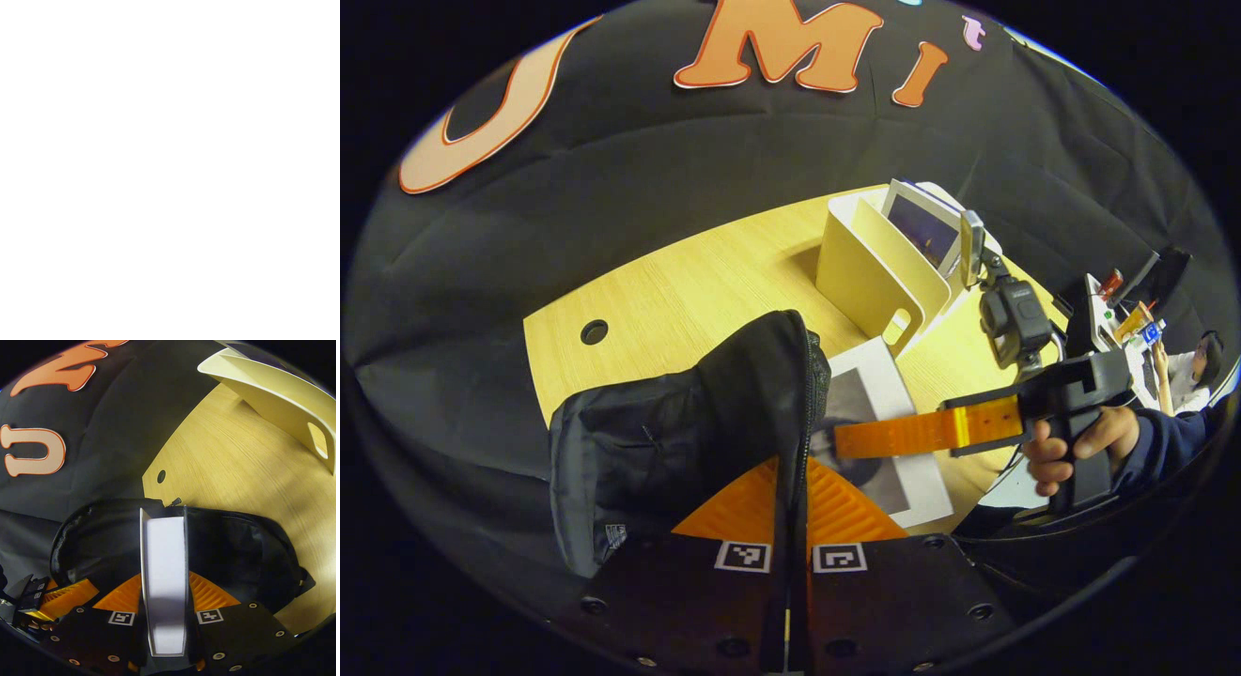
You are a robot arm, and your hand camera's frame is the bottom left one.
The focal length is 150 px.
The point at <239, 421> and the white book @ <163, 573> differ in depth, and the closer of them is the white book @ <163, 573>.
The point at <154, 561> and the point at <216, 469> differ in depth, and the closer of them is the point at <154, 561>.
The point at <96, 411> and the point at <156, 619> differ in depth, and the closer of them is the point at <156, 619>.
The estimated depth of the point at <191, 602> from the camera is 82 millimetres.
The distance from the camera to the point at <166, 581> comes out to 101 millimetres.
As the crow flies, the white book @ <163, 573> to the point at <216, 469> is 308 millimetres.
